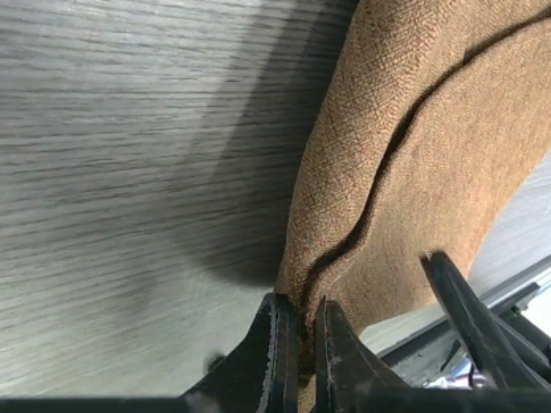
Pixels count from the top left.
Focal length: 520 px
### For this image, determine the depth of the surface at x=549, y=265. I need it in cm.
Depth: 61.6 centimeters.

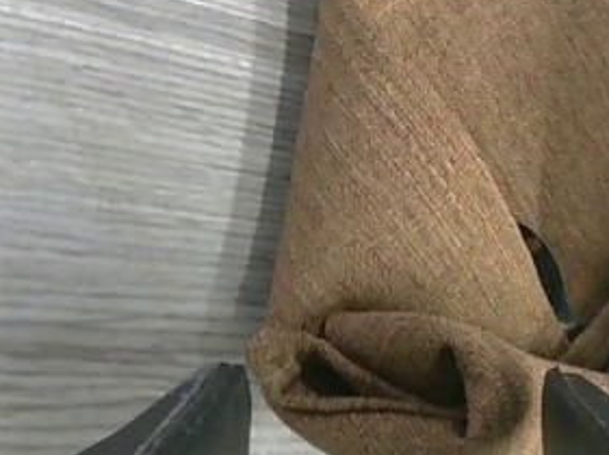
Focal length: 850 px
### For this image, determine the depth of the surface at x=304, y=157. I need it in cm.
Depth: 17.9 centimeters.

